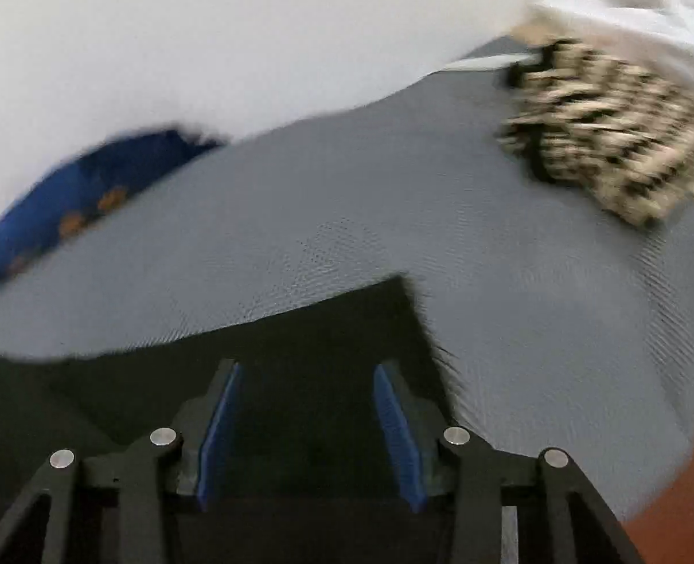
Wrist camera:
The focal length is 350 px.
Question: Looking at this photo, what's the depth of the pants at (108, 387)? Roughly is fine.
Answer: 23 centimetres

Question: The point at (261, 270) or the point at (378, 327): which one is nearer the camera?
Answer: the point at (378, 327)

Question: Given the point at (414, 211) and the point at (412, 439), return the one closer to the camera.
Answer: the point at (412, 439)

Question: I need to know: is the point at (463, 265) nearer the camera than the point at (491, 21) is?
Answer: yes

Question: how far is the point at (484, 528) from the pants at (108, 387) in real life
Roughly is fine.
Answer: 29 centimetres

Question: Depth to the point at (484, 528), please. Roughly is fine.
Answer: 5 centimetres

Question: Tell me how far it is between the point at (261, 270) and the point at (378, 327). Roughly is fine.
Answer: 12 centimetres

